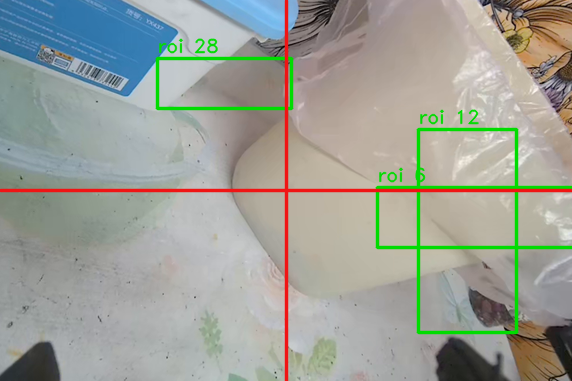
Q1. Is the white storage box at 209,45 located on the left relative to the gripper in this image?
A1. yes

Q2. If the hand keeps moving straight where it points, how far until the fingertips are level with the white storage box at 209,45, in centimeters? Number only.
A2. 25.4

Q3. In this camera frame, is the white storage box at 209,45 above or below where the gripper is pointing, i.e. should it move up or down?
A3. up

